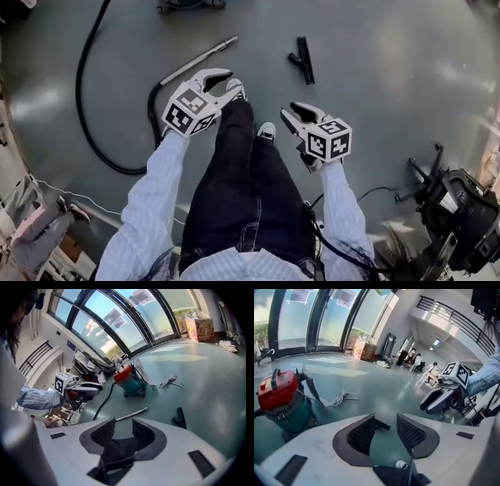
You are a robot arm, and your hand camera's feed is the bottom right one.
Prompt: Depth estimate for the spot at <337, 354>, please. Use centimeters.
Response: around 155.2 cm

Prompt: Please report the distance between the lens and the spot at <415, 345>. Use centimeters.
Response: around 549.1 cm

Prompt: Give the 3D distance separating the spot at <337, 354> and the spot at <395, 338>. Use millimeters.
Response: around 2308 mm

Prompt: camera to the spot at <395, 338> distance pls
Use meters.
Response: around 2.420 m

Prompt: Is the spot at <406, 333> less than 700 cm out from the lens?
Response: yes

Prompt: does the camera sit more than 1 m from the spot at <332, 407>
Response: no

